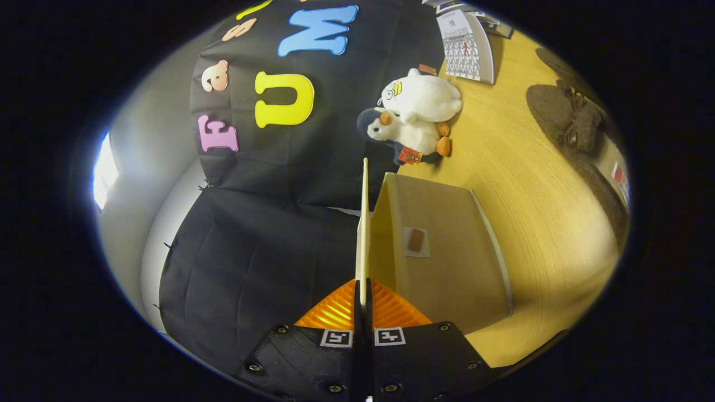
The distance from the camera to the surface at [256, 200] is 1.01 metres.
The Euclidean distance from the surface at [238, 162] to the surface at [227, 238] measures 0.51 metres.
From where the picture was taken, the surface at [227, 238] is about 0.82 metres away.
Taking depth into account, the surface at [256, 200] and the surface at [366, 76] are 0.98 metres apart.
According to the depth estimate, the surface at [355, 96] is 0.60 metres from the camera.
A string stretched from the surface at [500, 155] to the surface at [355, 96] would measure 0.61 metres.
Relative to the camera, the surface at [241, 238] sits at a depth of 0.84 metres.
